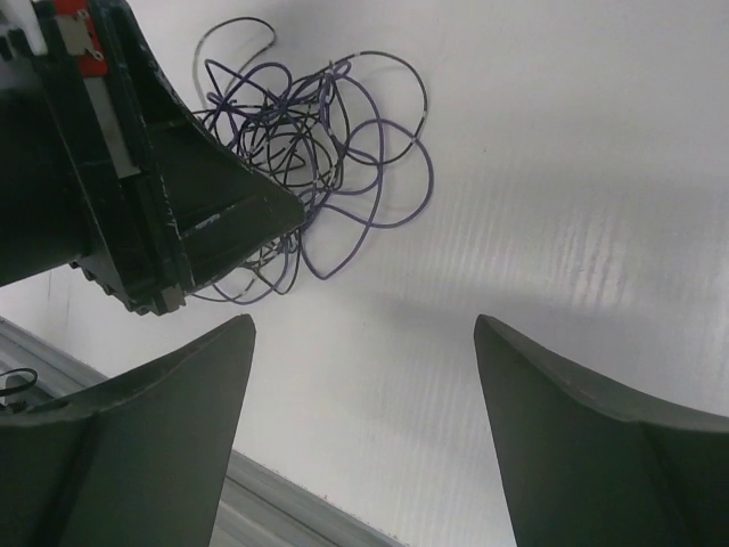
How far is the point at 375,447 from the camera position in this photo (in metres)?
0.229

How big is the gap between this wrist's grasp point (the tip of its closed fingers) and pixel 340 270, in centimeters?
9.6

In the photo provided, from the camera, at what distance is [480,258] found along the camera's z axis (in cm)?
20.4

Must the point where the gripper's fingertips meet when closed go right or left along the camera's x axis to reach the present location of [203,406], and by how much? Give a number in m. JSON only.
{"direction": "left", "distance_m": 0.037}

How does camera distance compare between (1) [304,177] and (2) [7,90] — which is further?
(1) [304,177]

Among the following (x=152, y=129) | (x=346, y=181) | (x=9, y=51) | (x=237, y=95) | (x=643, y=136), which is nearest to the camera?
(x=9, y=51)

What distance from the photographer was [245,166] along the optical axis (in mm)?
192

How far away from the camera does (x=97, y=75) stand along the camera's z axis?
4.86 inches

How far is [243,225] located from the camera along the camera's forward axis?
0.192 metres

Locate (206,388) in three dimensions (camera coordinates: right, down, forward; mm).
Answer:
(-38, 27, 104)

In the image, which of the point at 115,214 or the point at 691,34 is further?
the point at 691,34

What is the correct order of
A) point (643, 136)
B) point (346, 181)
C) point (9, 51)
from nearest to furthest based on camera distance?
point (9, 51) < point (643, 136) < point (346, 181)

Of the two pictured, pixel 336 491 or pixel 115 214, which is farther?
pixel 336 491

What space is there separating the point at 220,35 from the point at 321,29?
0.087 metres

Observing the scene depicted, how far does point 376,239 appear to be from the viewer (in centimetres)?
23.2

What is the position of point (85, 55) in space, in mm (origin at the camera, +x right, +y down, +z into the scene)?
(-77, -60, 120)

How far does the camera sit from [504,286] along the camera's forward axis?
0.198 meters

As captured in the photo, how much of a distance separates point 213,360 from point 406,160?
15.1 centimetres

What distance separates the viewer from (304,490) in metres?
0.252

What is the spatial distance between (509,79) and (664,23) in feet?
0.193

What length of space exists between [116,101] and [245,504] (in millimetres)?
247

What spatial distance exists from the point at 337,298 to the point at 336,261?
0.066ft

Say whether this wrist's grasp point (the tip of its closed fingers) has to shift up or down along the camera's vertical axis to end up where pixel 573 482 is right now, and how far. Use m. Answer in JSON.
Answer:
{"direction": "down", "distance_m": 0.020}

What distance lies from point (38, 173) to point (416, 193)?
0.501ft

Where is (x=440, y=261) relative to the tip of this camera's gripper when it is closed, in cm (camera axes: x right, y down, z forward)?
(3.7, -2.4, 6.4)

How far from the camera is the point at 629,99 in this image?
17.5 centimetres

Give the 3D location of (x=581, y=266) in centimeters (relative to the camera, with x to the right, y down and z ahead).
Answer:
(8.9, -0.4, 18.3)
